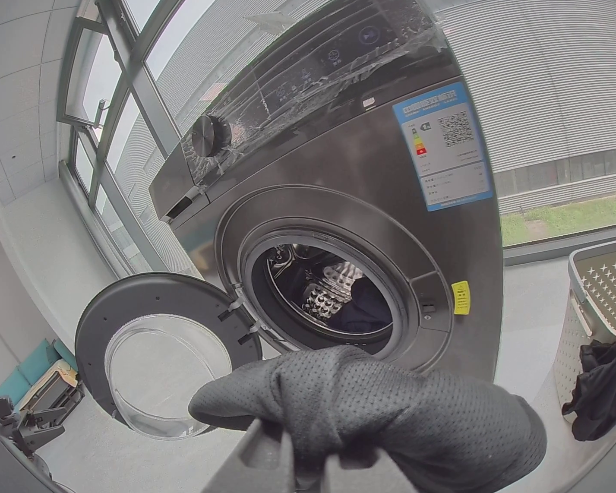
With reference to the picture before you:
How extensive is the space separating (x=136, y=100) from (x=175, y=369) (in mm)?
1679

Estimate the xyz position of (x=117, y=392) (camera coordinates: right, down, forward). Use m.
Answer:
(-0.439, 0.327, 0.349)

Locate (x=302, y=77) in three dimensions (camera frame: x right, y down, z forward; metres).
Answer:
(-0.004, -0.167, 0.194)

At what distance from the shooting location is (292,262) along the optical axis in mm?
772

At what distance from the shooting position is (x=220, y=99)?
255 mm

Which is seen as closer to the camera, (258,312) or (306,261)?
(258,312)

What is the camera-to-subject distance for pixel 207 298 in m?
0.437

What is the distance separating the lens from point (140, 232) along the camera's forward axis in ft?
7.308

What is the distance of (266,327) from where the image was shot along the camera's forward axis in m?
0.511

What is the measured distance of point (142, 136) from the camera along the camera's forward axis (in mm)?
1459

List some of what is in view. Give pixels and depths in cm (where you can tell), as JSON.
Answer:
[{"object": "open-doored washing machine", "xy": [371, 183], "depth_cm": 22.8}, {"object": "dark grey garment", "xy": [389, 416]}, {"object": "black garment", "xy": [609, 383]}]

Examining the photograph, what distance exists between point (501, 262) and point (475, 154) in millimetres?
120

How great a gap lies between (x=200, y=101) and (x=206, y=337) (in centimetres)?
132.9

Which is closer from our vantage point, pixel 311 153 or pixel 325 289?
pixel 311 153

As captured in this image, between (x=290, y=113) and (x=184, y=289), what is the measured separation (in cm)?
38.2

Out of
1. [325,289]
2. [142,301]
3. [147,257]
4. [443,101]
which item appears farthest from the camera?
[147,257]

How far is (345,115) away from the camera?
20.2 centimetres

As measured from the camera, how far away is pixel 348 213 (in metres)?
0.264
